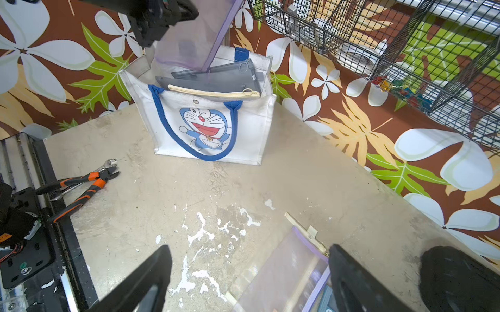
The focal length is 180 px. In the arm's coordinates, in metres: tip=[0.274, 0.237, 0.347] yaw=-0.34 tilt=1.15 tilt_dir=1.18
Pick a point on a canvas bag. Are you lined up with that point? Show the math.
Canvas bag: pixel (172, 105)
Where the gripper would land if lowered straight down: (231, 293)
Offset right in the picture ≈ -0.147 m
Offset up in the picture ≈ 0.282 m
Picture right, in the arm's axes = (cos(yaw), sin(yaw)) = (cos(-0.34), sin(-0.34)) = (0.943, -0.333)
Picture up, in the arm's axes = (-sin(yaw), cos(yaw)) = (0.333, 0.943)
Move = offset right * picture right + offset up * picture up = -0.147 * (0.943, -0.333) + 0.282 * (0.333, 0.943) = (-0.045, 0.315) m
Target = tip + move = (0.274, 0.237) + (-0.045, 0.315) = (0.229, 0.552) m
Distance to move = sqrt((-0.045)^2 + 0.315^2) = 0.318 m
Lined up (within 0.02 m)? 0.318 >= 0.02, so no
